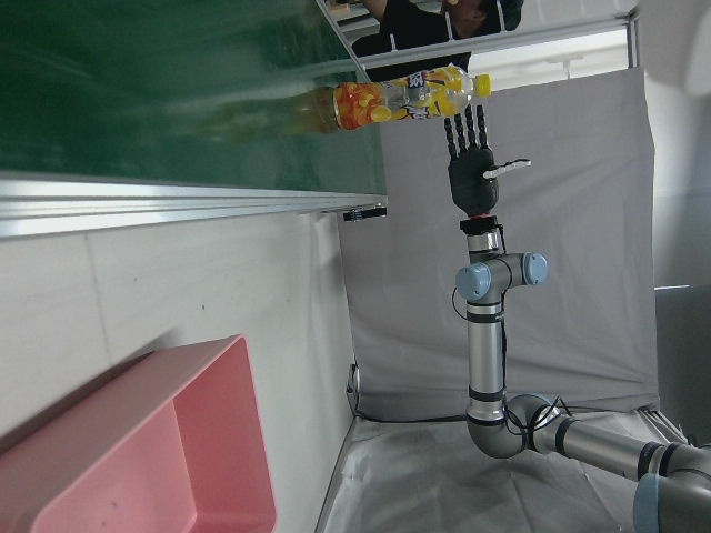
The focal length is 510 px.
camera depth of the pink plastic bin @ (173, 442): 23.4 in
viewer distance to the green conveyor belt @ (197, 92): 11.7 in
